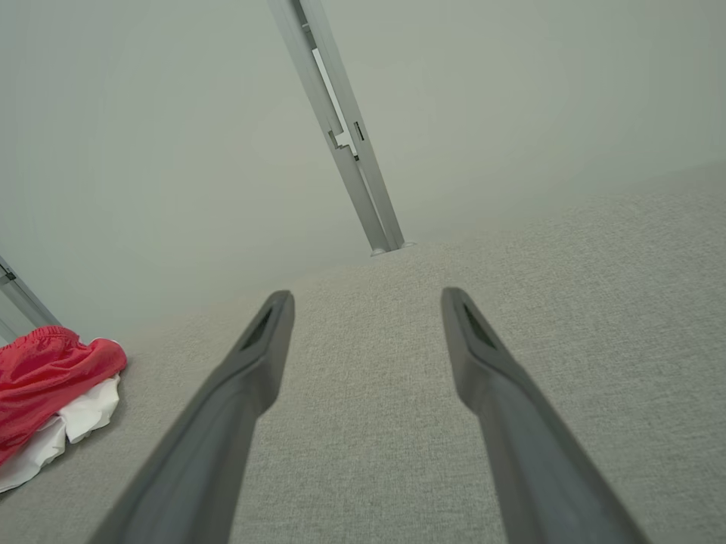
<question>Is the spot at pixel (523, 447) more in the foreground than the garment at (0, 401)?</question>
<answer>Yes.</answer>
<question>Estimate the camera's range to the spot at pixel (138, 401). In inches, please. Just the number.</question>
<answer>15.4</answer>
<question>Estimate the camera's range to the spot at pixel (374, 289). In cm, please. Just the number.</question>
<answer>40.8</answer>
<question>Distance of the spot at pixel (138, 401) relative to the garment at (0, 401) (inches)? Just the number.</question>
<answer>4.7</answer>
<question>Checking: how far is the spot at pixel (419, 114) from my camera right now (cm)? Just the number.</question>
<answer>66.5</answer>
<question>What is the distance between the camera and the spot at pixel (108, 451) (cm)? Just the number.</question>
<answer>33.8</answer>
